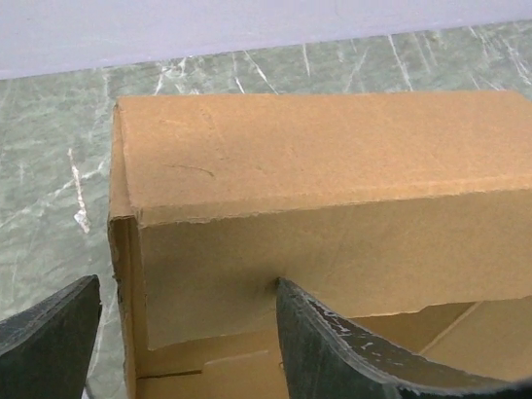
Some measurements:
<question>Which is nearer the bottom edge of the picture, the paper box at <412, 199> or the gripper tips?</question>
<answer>The gripper tips.</answer>
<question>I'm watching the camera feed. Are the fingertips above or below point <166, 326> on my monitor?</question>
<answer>Above.</answer>
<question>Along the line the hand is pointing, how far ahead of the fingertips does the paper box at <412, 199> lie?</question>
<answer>Roughly 13 mm.</answer>
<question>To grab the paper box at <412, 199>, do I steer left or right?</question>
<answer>Right.</answer>
